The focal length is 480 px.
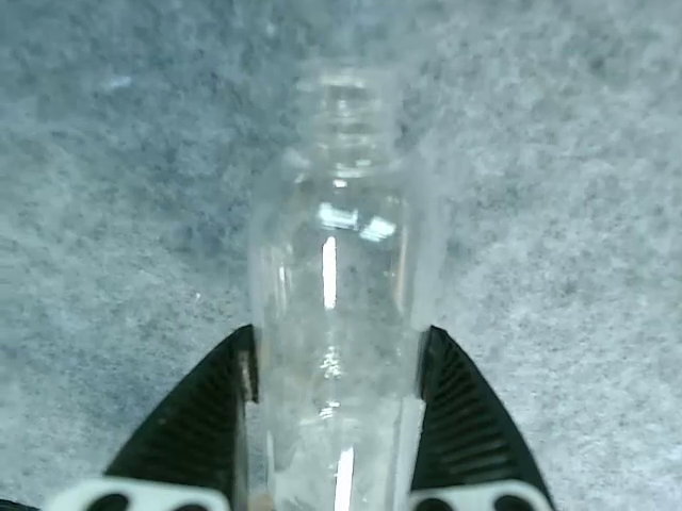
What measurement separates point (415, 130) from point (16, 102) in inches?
3.71

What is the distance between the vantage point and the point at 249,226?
12.4cm

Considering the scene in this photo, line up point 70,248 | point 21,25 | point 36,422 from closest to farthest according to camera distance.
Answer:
point 21,25 < point 70,248 < point 36,422

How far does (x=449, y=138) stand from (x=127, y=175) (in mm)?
79

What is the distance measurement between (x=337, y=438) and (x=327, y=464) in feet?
0.04

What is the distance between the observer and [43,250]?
0.439 feet

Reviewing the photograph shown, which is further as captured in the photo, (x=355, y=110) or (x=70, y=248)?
(x=70, y=248)

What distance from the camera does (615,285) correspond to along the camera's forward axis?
12.5cm

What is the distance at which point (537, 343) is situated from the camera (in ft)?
0.45

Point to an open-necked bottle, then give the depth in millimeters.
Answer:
[341, 214], 112 millimeters

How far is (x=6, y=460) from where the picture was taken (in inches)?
7.17

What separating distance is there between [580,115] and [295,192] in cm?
6.5

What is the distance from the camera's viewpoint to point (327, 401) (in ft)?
0.44

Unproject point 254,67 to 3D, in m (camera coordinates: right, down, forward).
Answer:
(-0.022, -0.041, 0.105)

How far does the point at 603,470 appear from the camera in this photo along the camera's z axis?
0.16m

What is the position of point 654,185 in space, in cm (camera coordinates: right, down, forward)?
(6.9, -1.6, 11.0)

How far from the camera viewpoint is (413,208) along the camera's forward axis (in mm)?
114

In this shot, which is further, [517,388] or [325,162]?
[517,388]
